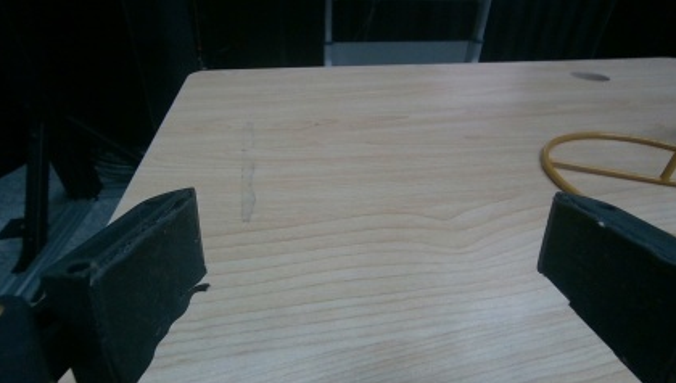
Tell me the distance from the viewpoint to point [284, 26]. (in cm) No need to be exact.
162 cm
Tell me the distance from the viewpoint to point [211, 53]. (in cm) No need to be exact.
185 cm
Tell me the distance from the viewpoint to point [276, 348]. (in cm) No need to be exact.
14 cm
Tell me the distance from the viewpoint to point [655, 213]. (in cm) No need to be exact.
22 cm
Tell me the distance from the viewpoint to point [118, 242]. (in cm) No need to be exact.
6 cm
Tell me the distance from the viewpoint to point [420, 304]. (in cm) No need to be exact.
16 cm
what is distance of point [586, 335] to the camera
(in cm) No need to be exact.
15 cm
